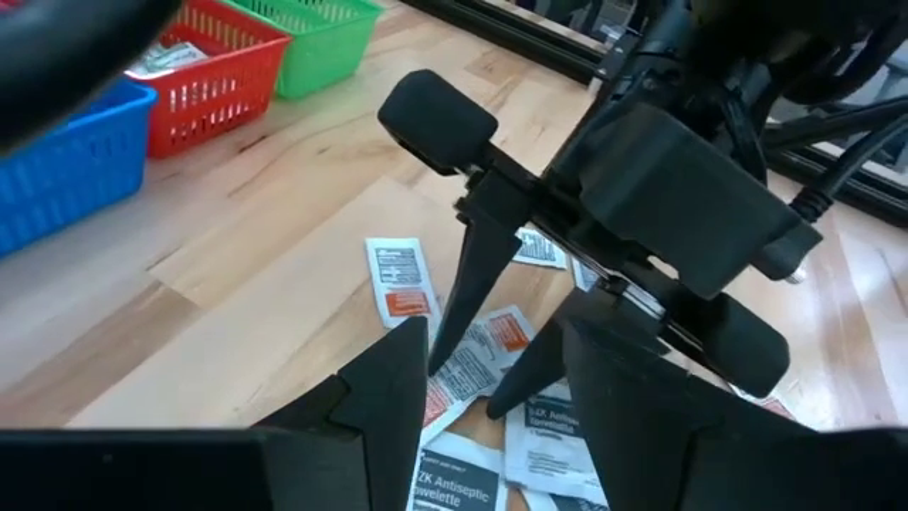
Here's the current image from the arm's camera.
Query: Which is more near to the fingers, the blue bin at [77, 171] or the green bin at [329, 26]? Reply in plain English.
Result: Should be the blue bin.
